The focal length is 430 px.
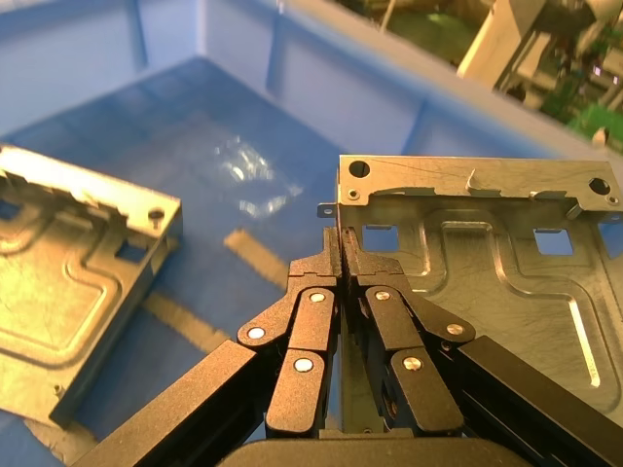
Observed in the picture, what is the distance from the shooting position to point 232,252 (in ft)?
0.87

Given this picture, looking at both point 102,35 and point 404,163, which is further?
point 102,35

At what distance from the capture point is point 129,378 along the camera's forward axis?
20.8 centimetres

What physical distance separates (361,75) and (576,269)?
0.19 m

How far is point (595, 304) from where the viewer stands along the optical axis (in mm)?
164

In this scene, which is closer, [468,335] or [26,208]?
[468,335]

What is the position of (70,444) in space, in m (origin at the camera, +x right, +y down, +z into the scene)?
(-0.105, 0.092, 0.184)

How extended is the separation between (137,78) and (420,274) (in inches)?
11.14

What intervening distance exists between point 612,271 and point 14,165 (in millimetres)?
297

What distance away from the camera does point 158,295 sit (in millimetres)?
237

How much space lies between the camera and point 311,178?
314 millimetres

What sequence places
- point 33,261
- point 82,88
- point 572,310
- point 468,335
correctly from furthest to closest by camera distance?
point 82,88, point 33,261, point 572,310, point 468,335

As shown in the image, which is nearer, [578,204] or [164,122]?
[578,204]

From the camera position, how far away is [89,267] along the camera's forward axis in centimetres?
23.3

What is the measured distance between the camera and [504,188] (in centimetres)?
17.7

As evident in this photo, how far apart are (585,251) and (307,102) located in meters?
0.23

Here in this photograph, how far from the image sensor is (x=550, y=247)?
0.18 meters

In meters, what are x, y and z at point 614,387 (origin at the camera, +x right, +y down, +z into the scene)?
(0.109, 0.055, 0.149)

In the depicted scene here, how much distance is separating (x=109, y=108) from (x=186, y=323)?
0.597ft

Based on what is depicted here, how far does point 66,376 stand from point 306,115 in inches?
9.54

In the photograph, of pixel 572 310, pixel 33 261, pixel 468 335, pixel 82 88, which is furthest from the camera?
pixel 82 88

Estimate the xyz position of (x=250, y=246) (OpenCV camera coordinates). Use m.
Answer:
(-0.038, 0.008, 0.269)

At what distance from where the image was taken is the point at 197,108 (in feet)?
1.09
